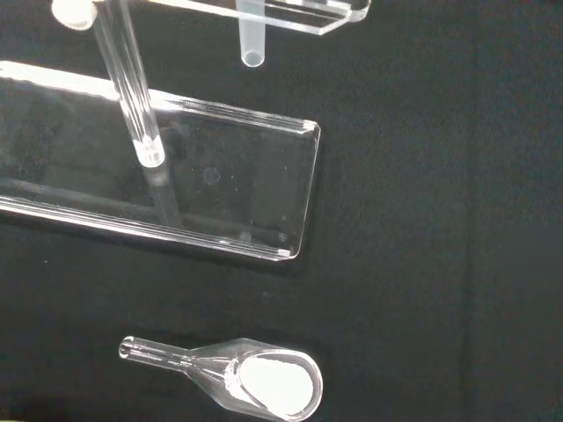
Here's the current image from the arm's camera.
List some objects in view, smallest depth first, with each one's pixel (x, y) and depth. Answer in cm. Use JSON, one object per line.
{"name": "translucent plastic tube", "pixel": [252, 32], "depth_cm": 21.7}
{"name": "glass weighing funnel", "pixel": [216, 368], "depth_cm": 27.0}

